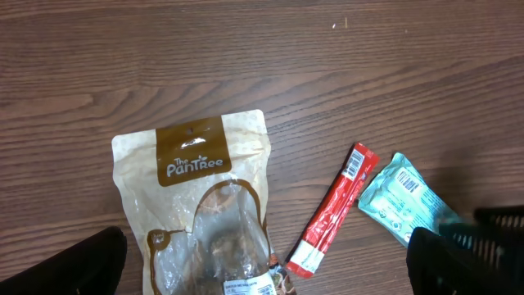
[request] Do you know how wide the red stick sachet at (324, 224) is? [inches]
[reply] about 1 in
[request] Can you estimate how long the red stick sachet at (324, 224) is? [inches]
[reply] about 6 in
[request] How far off is the teal pack at (399, 201) from whoever took this picture? [inches]
[reply] about 11 in
